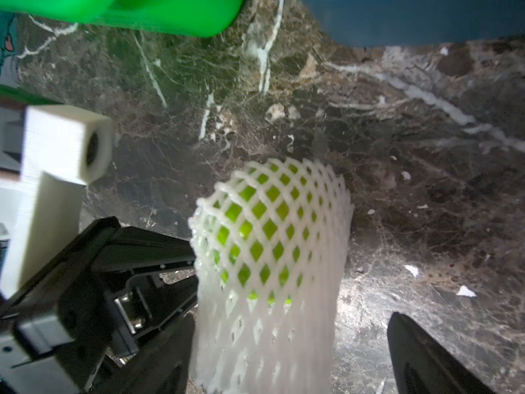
1. Along the approach axis only, how far from the fingertips to the fruit seen at (259, 235), in millimetres? Answer in a sentence.
Measured along the approach axis, the fingertips are short of the fruit seen at (259, 235) by 16 mm.
2. gripper to the fruit seen at (259, 235): go left or go right? Answer in a sentence.
With respect to the fingers, the fruit seen at (259, 235) is located on the left.
3. Homework: in the wrist camera image, how far above or below the gripper axis is the fruit seen at (259, 235), in millimetres? Answer in a sentence.
In tool coordinates, the vertical delta from the gripper's pointing axis to the fruit seen at (259, 235) is 34 mm up.
